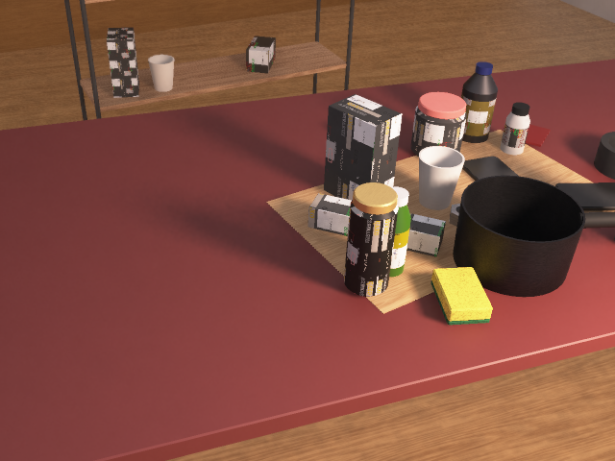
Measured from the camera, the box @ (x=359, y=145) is 1.1 m away.
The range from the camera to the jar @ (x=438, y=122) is 1.3 m.
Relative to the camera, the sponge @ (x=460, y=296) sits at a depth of 1.0 m.
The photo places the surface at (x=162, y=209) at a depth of 1.2 m.
